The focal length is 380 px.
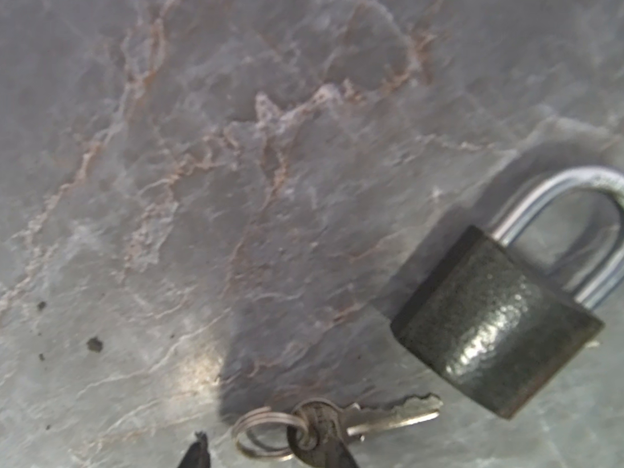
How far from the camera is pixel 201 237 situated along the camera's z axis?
9.1 cm

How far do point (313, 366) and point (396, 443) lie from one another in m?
0.030

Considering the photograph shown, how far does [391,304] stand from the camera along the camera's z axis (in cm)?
9.5

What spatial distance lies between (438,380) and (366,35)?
77mm

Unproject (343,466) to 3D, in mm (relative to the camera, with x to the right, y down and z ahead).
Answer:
(6, 47, 83)

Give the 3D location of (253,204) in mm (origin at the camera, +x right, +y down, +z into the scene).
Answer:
(-14, -6, 89)

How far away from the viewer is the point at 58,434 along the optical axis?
0.105 meters

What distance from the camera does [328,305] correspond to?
0.095m

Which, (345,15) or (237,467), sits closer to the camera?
(345,15)

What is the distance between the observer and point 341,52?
0.269 feet

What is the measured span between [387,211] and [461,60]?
0.105 ft

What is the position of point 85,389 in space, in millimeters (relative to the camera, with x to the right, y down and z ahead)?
(-65, 41, 101)

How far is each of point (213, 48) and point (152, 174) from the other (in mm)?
30

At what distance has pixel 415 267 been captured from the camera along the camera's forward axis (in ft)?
0.305

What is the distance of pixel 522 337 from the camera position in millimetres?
84

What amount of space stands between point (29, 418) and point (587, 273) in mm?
150

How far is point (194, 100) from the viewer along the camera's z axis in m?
0.084

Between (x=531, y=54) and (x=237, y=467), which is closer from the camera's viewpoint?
(x=531, y=54)

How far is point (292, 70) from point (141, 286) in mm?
61

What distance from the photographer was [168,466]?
0.350 feet
